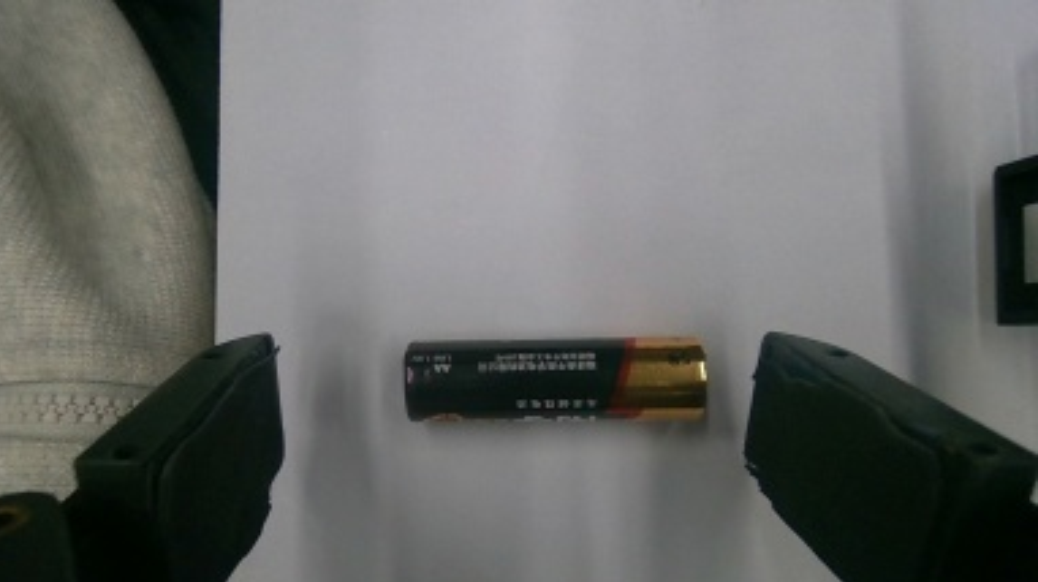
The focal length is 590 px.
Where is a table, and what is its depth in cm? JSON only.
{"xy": [566, 134], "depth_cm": 11.0}
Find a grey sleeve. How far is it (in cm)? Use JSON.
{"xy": [36, 232], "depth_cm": 13.4}
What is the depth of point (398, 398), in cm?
11.1
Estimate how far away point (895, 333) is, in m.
0.104
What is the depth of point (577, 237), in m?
0.109
